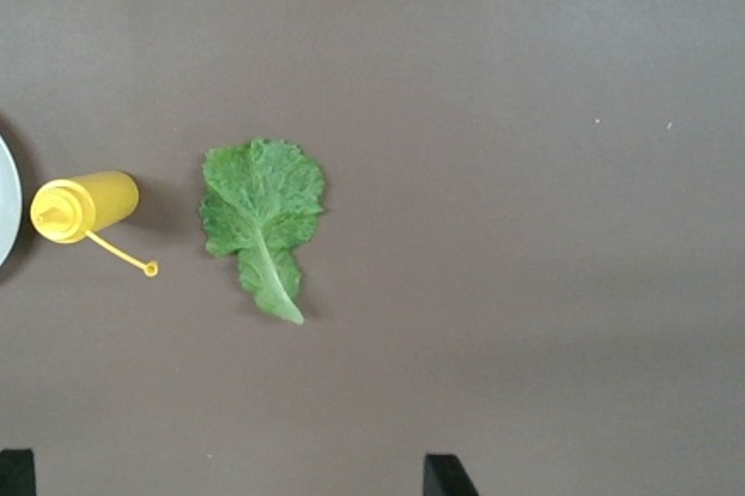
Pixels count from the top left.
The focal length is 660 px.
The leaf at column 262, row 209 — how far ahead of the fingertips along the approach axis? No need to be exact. about 44 cm
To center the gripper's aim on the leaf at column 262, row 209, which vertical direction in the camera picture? up
